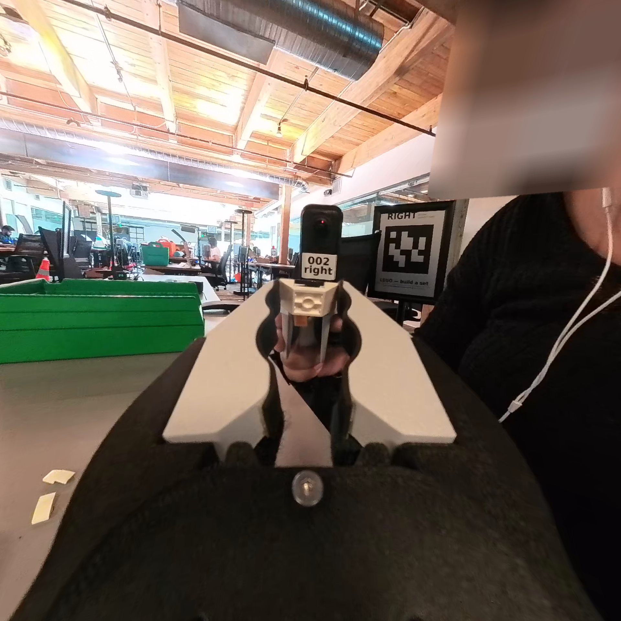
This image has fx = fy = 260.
**Tell me if point [336, 223] is nearer to the camera than 11 cm. (Y/N)**
N

**dist point [314, 454] to point [156, 381], in centimetres? No need to be exact. Tell me briefly.**
~21 cm

**Depth to point [194, 299], please. Use centimetres. No need to be exact. Tell me briefly.**
Maybe 44 cm.

